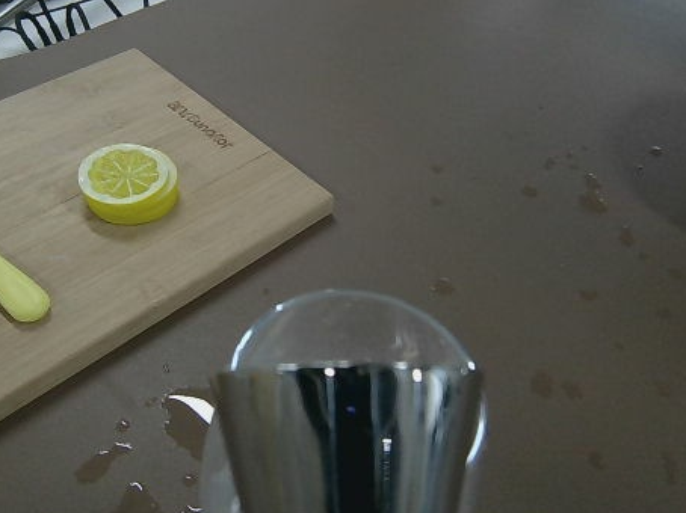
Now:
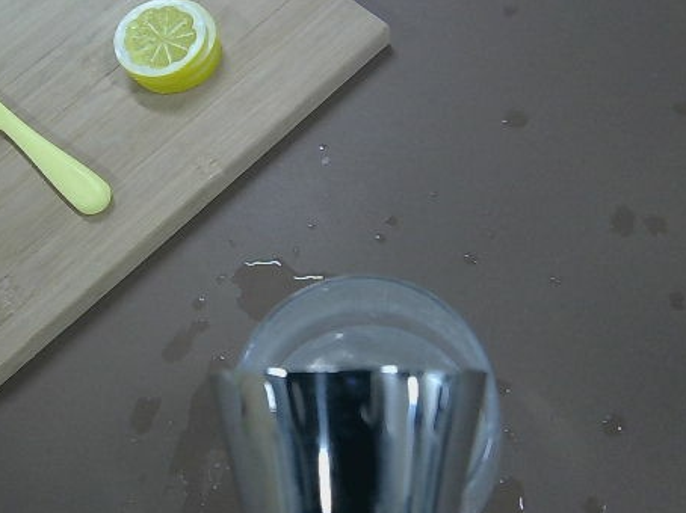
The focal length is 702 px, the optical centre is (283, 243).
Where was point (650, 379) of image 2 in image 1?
out of view
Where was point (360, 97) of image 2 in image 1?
[302, 253]
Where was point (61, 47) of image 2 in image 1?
[21, 174]
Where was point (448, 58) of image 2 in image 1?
[383, 231]
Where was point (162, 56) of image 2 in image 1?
[123, 188]
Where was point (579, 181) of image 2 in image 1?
[501, 345]
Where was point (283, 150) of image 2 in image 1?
[226, 289]
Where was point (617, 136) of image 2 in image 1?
[532, 311]
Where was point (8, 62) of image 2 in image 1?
out of view
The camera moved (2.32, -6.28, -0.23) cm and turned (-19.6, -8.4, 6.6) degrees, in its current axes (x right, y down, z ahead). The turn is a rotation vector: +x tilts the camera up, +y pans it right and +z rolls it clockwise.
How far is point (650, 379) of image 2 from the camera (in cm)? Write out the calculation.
Same point in image 1: out of view, so can't triangulate
Depth: about 34.5 cm
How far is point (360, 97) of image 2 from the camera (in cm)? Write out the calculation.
Same point in image 1: (302, 253)
Lens distortion: small
With the camera's turn undone = (302, 253) rotated by (19.6, 8.4, -6.6) degrees = (398, -6)
Shift in y = -6 - 97 = -103 px
Pixels from centre = -6 - 243 = -249 px
Depth = (focal length * move down - pixels from centre * move ahead) / shift = (702 * (-6.28) - (-249) * (-0.23)) / (-103) = (-4408.56 - 57.27) / (-103) = -4465.83 / (-103) = 43.4 cm
